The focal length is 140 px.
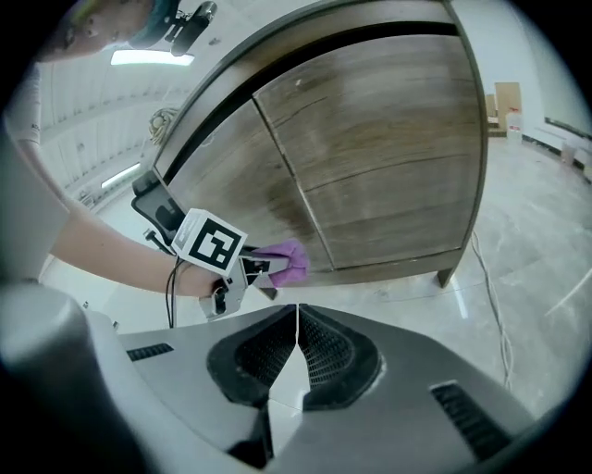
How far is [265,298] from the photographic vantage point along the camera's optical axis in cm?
72.3

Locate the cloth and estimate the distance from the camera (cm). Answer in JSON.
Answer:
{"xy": [293, 261], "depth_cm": 29.5}

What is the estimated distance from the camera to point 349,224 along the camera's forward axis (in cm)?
29.8

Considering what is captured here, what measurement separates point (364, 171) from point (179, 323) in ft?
5.246

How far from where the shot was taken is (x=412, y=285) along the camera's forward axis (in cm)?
43.6

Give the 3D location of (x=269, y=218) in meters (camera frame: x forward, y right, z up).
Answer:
(0.335, -0.067, 0.046)

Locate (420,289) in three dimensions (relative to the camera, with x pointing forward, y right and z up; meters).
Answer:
(0.408, 0.462, -0.196)

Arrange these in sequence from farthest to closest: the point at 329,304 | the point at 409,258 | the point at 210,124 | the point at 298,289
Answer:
the point at 298,289 > the point at 329,304 > the point at 409,258 > the point at 210,124

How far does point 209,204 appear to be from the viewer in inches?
13.53

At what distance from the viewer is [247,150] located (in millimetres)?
235

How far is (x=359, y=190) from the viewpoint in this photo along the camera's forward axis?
24.2cm

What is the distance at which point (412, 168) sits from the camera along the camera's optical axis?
187 millimetres

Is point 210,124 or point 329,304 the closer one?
point 210,124

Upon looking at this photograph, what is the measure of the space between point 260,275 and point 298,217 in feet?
0.507

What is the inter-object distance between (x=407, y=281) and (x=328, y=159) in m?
0.542

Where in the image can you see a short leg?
[446,276]

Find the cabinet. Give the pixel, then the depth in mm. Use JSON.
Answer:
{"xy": [389, 149], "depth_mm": 181}

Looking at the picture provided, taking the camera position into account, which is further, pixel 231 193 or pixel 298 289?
pixel 298 289

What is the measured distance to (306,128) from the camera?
193 millimetres

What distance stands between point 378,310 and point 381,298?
0.159ft
